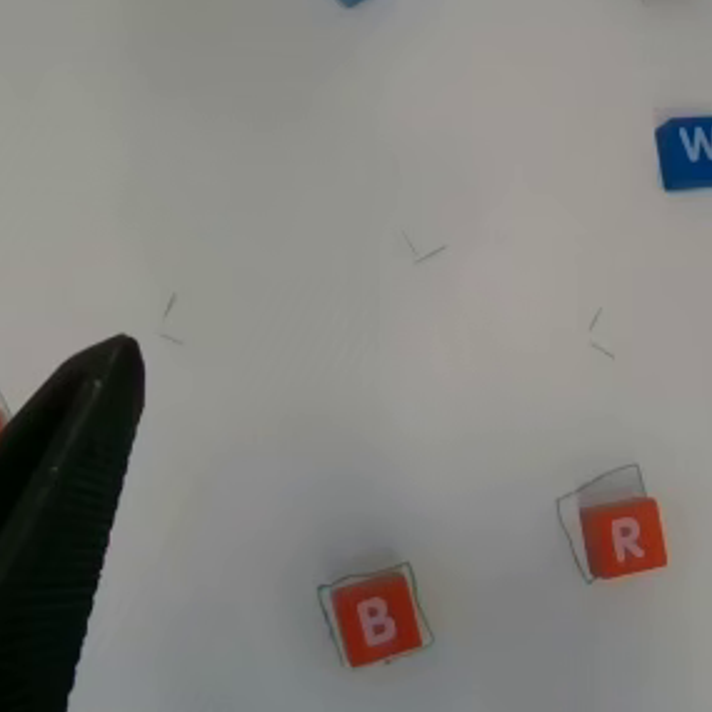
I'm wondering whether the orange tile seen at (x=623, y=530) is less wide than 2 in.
yep

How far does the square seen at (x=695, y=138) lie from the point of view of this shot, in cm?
36.0 cm

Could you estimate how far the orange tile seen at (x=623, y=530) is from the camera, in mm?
340 mm

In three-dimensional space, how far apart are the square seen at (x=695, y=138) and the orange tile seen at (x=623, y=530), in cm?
17.8 cm

